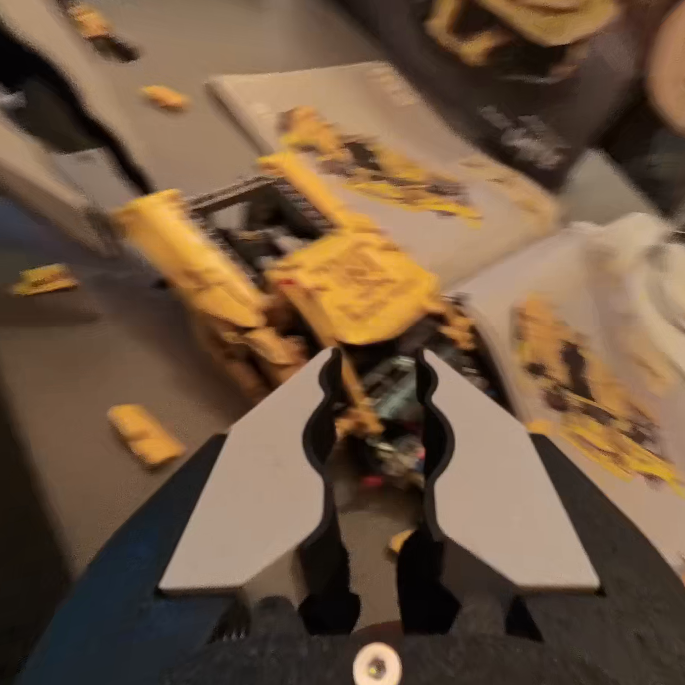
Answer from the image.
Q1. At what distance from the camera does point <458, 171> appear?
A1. 37.1 cm.

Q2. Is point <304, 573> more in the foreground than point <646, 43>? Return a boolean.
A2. True

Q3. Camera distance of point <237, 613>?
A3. Maybe 5.9 cm.

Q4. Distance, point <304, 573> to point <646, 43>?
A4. Straight line: 43.3 cm.

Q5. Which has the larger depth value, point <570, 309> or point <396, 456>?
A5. Farther: point <570, 309>

